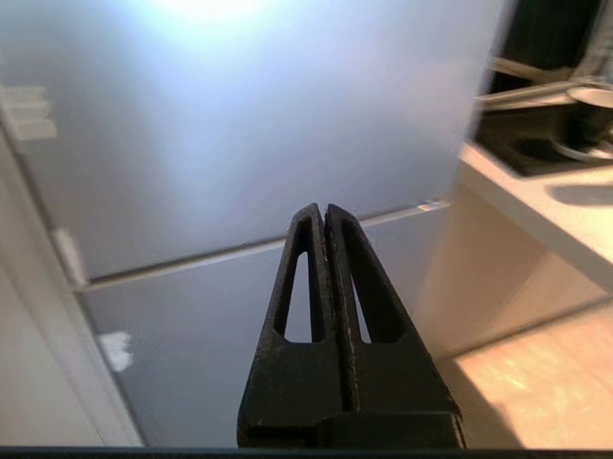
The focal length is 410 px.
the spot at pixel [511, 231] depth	103 cm
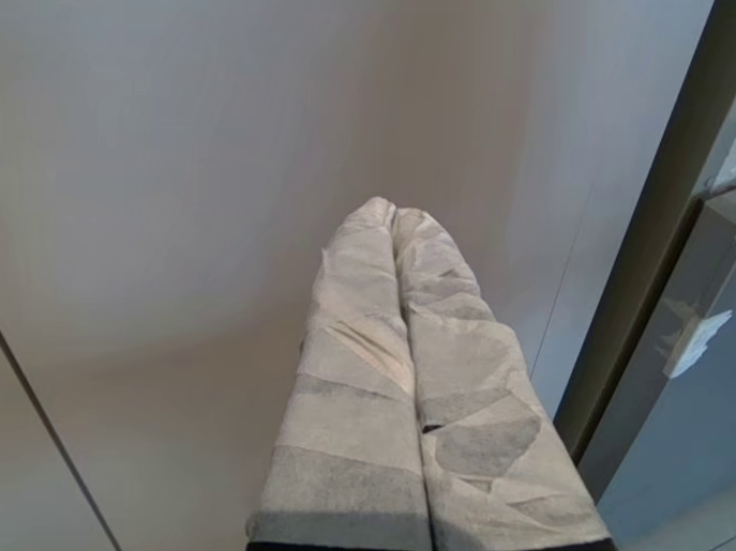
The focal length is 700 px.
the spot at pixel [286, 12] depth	36 cm
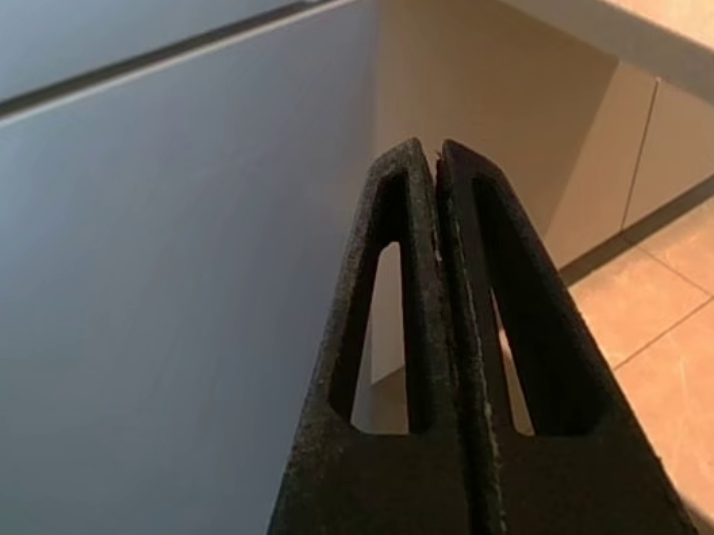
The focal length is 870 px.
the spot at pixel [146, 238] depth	79 cm
